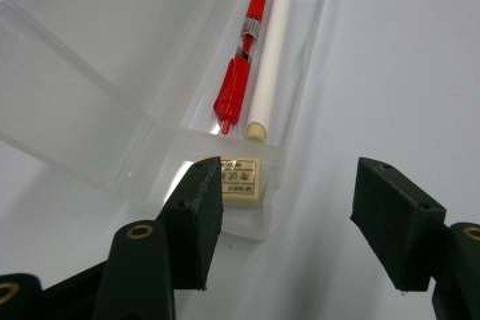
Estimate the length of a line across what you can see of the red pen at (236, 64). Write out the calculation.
Real size ≈ 1.4 cm
Edges: (229, 63), (250, 68)
Apparent size = sqrt((250 - 229)^2 + (68 - 63)^2) = 22 px
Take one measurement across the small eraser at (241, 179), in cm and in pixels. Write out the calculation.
Real size ≈ 2.3 cm
Edges: (241, 159), (241, 206)
Apparent size = 206 - 159 = 47 px
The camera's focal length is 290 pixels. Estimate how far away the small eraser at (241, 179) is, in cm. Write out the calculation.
Distance from the camera = focal length * real size / apparent size = 290 * 2.3 / 47 = 14.2 cm
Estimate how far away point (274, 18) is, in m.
0.202
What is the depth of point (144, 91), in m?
0.187
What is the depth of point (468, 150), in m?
0.156
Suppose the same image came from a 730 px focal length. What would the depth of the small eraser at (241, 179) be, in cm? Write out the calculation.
Distance from the camera = focal length * real size / apparent size = 730 * 2.3 / 47 = 35.7 cm
